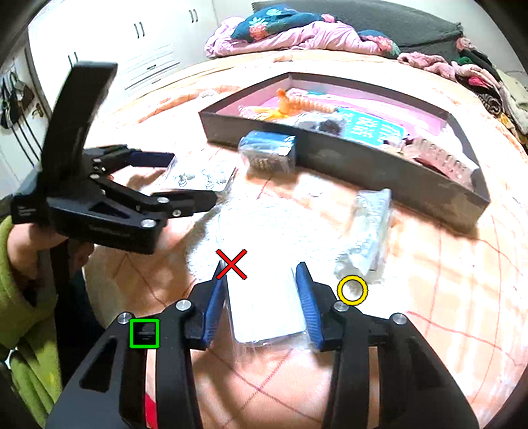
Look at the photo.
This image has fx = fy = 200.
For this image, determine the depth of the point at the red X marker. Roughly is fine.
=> 115 millimeters.
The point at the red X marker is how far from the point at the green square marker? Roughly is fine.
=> 65 millimeters.
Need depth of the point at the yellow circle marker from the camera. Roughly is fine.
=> 109 millimeters.
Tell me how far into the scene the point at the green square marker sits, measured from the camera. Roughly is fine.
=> 60 millimeters.
